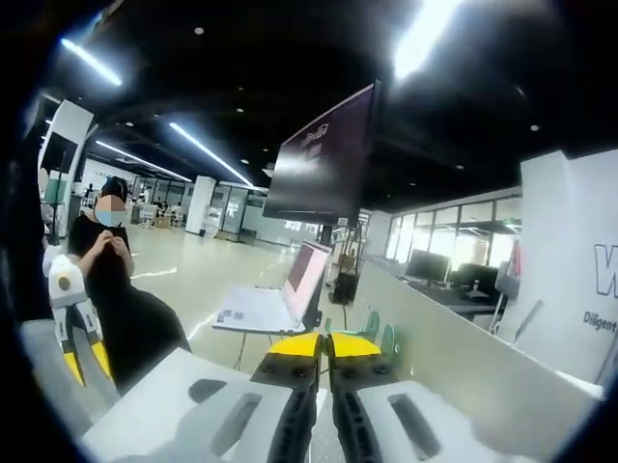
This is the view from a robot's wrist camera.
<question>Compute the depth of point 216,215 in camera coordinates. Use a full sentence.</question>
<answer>In this image, the depth of point 216,215 is roughly 580 centimeters.</answer>
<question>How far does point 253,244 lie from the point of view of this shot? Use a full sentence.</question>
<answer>Point 253,244 sits 553 centimeters from the camera.</answer>
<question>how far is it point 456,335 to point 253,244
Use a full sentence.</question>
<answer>The Euclidean distance from point 456,335 to point 253,244 measures 581 centimeters.</answer>
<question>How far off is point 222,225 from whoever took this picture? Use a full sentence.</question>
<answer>The depth of point 222,225 is 565 centimeters.</answer>
